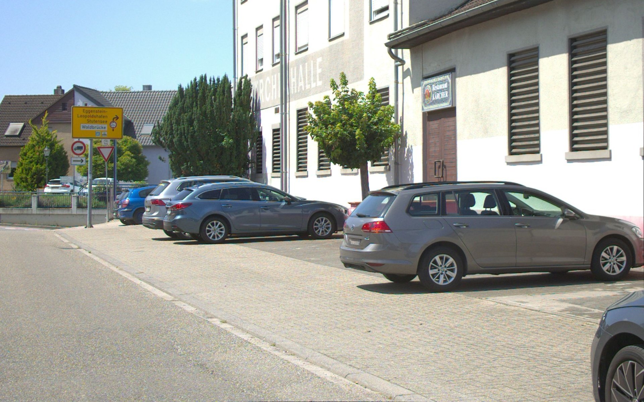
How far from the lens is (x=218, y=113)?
41.2 meters

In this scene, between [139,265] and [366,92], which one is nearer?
[139,265]

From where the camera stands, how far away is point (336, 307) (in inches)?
552

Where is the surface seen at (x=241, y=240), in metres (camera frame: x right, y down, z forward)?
(-1.93, 1.07, 28.42)

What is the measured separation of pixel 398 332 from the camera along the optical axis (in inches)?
461

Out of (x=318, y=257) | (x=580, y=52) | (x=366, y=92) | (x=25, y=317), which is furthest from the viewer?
(x=366, y=92)

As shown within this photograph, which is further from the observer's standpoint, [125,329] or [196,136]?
[196,136]

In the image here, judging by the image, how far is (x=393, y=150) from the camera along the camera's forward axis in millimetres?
28602

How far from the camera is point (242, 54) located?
45502 millimetres

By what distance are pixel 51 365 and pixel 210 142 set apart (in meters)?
31.6

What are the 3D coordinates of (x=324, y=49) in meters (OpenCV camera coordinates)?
(0.16, -4.52, 35.46)

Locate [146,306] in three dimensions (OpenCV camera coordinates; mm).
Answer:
(-2190, 1373, 14469)

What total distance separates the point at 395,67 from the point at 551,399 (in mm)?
22056

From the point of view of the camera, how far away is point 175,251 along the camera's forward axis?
81.6 ft

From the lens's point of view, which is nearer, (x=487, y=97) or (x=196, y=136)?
(x=487, y=97)

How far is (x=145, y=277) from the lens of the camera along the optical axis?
19.1 meters

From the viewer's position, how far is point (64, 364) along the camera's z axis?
9718 mm

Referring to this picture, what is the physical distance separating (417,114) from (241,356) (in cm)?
1827

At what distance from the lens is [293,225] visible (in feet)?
94.2

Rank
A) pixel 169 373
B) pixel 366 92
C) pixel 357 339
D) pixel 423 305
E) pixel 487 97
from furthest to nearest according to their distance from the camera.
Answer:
pixel 366 92, pixel 487 97, pixel 423 305, pixel 357 339, pixel 169 373

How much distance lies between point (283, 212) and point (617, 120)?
11.1 metres

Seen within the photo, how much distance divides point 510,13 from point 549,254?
313 inches

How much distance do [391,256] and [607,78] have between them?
6.60m
